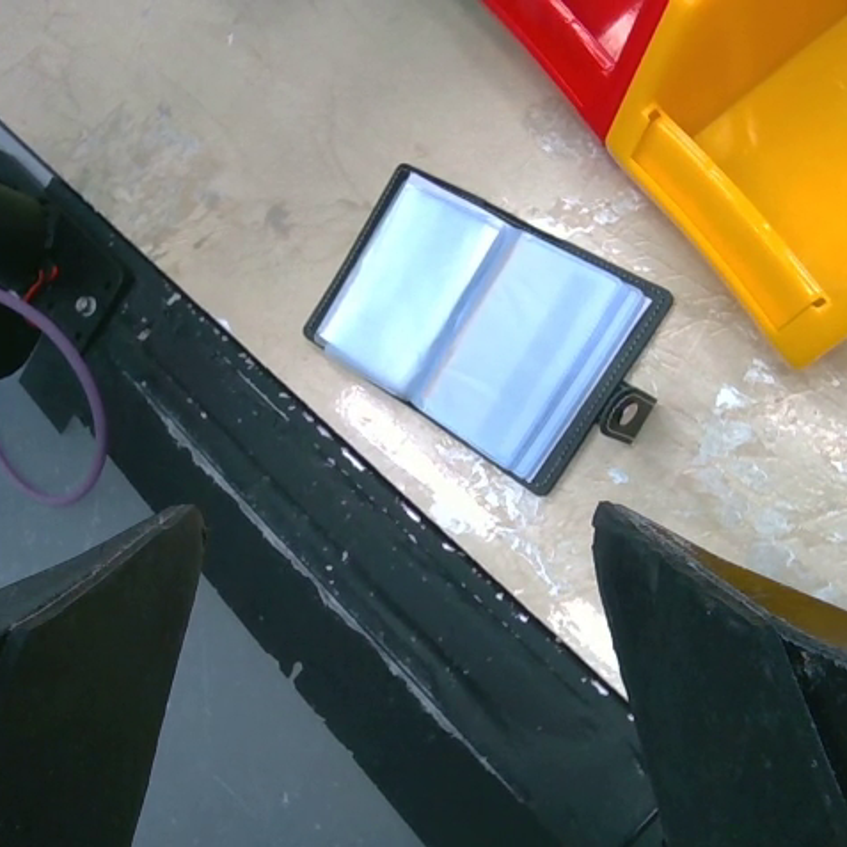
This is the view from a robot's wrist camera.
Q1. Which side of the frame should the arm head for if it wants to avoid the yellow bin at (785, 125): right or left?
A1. left

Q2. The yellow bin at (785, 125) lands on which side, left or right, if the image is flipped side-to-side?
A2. left

